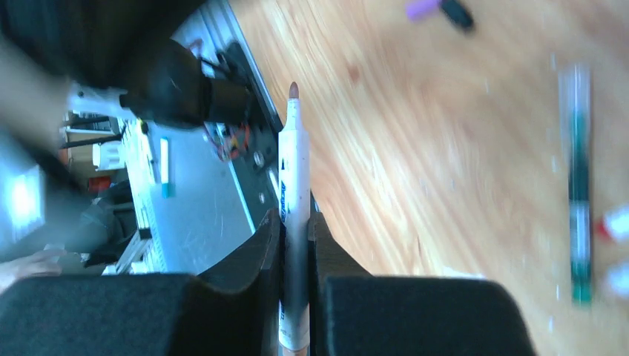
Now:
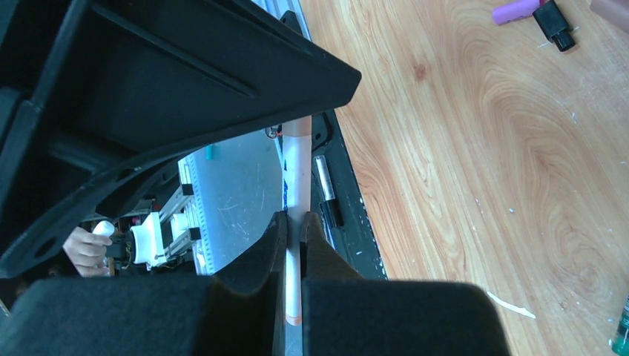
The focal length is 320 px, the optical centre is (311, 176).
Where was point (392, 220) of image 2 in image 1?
[348, 219]
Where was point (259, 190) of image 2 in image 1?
[218, 217]
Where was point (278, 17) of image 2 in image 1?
[223, 48]
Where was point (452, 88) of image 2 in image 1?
[383, 83]
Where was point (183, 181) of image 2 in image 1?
[140, 226]
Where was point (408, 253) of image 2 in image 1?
[366, 249]
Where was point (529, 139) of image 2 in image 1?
[455, 115]
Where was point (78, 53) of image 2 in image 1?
moved
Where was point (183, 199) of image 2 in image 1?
[141, 245]
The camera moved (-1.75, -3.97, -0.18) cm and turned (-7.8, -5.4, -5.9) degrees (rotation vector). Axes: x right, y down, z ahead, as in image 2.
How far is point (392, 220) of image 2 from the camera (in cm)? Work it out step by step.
Same point in image 1: (348, 219)
Lens distortion: small
Corrected for the turn = (348, 219) rotated by (7.8, 5.4, 5.9) degrees = (376, 181)
Disparity in y = 181 - 220 = -39 px
Pixels from centre = 181 - 176 = 5 px
Depth = (focal length * move down - pixels from centre * move ahead) / disparity = (320 * (-3.97) - 5 * (-0.18)) / (-39) = (-1270.4 - (-0.9)) / (-39) = -1269.5 / (-39) = 32.6 cm
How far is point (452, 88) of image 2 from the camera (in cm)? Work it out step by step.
Same point in image 1: (383, 83)
Lens distortion: small
Corrected for the turn = (383, 83) rotated by (7.8, 5.4, 5.9) degrees = (432, 40)
Disparity in y = 40 - 88 = -48 px
Pixels from centre = 40 - 176 = -136 px
Depth = (focal length * move down - pixels from centre * move ahead) / disparity = (320 * (-3.97) - (-136) * (-0.18)) / (-48) = (-1270.4 - 24.48) / (-48) = -1294.88 / (-48) = 27.0 cm
